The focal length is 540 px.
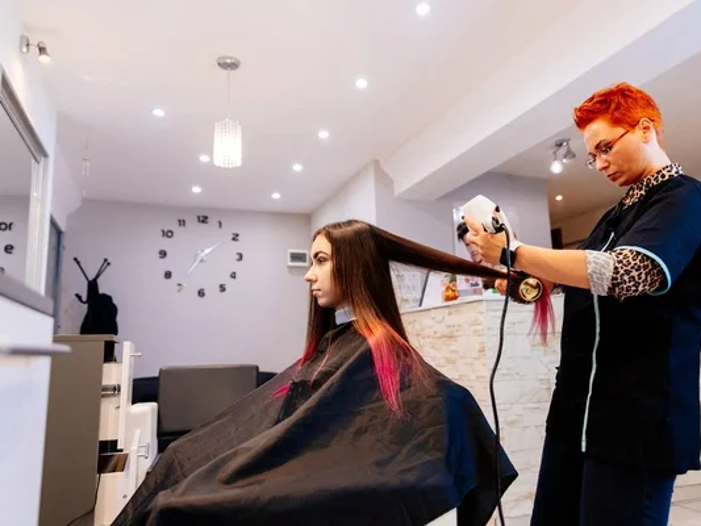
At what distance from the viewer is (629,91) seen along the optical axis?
42.9 inches

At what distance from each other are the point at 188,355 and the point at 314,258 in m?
5.33

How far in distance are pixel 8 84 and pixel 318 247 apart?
224 cm

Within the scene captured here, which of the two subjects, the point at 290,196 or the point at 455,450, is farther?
the point at 290,196

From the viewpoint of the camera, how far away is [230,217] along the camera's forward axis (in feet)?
22.0

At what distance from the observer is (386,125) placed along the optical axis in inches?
165

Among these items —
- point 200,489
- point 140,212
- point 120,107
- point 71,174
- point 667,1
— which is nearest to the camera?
point 200,489

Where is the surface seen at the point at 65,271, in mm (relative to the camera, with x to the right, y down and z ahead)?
(-3083, 92, 5933)

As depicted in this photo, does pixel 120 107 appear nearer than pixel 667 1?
No

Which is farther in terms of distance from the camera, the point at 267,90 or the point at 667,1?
the point at 267,90

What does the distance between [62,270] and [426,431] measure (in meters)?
5.84

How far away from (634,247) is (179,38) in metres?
2.85

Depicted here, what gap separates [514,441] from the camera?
2698mm

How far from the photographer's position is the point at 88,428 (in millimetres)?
2060

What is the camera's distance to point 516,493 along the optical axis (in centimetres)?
270

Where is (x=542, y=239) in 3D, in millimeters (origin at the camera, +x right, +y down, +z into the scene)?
(1868, -224, 5203)

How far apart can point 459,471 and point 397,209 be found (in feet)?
13.1

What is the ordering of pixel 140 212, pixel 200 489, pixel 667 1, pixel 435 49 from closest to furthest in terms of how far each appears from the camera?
pixel 200 489, pixel 667 1, pixel 435 49, pixel 140 212

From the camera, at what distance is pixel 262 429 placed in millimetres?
1251

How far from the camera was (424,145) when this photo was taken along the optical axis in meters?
4.31

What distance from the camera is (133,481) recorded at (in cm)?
224

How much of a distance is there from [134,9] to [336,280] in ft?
7.38

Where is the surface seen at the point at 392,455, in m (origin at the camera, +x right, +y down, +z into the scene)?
(0.08, 0.35, 0.98)
